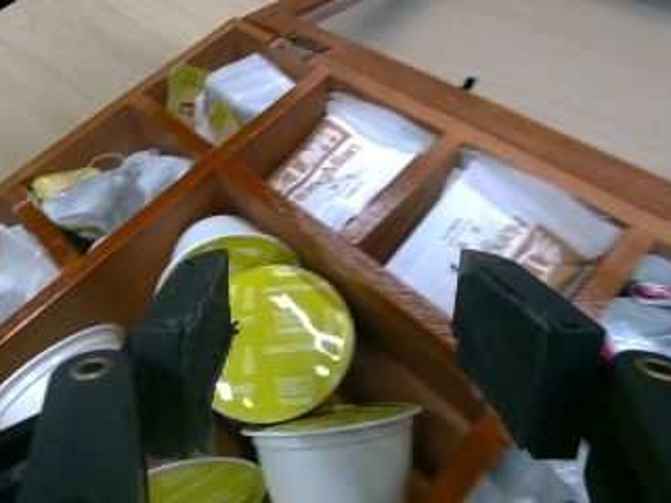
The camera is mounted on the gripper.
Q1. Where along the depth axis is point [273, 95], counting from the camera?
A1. About 7.6in.

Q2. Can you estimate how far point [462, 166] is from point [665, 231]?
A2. About 2.4in.

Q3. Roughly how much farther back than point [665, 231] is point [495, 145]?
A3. About 0.9in.

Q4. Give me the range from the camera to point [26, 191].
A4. About 6.7in.

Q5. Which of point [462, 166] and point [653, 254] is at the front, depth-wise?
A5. Point [653, 254].

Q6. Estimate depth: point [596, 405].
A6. About 2.6in.

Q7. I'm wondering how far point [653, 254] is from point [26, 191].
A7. About 8.5in.

